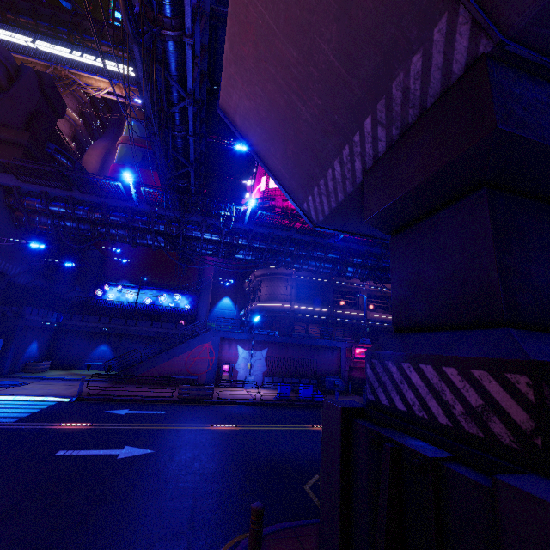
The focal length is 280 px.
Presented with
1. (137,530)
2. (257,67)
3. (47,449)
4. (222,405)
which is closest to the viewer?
(137,530)

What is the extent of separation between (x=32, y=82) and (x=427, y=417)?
3742 centimetres

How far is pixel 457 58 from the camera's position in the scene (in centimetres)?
376

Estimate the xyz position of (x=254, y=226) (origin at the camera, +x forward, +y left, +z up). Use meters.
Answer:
(20.70, 1.52, 3.66)

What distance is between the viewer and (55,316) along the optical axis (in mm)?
26641

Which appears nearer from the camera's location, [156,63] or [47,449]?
[47,449]

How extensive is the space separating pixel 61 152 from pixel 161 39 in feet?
89.7

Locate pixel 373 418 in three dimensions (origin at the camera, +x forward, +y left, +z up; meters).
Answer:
(4.47, -1.60, -2.34)

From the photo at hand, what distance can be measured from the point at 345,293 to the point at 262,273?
11.3 metres

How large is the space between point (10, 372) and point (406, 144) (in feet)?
97.1

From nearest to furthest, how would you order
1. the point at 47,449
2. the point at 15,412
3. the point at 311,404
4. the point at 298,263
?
the point at 47,449
the point at 15,412
the point at 311,404
the point at 298,263

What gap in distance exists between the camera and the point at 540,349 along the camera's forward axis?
282cm

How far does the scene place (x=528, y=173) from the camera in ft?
12.0

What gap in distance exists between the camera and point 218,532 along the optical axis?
571 cm

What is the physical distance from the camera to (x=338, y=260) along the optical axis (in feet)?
77.6

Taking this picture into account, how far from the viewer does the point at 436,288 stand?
4.25 meters

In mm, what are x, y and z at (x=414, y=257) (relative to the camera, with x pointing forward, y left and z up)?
(4781, -2428, 306)

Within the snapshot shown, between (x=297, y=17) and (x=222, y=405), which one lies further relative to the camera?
(x=222, y=405)

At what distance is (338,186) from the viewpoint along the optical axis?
22.6ft

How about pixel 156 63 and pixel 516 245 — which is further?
pixel 156 63

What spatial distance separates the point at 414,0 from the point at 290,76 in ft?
9.26

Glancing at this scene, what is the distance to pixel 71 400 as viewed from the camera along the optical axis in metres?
15.4

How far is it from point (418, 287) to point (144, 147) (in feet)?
153
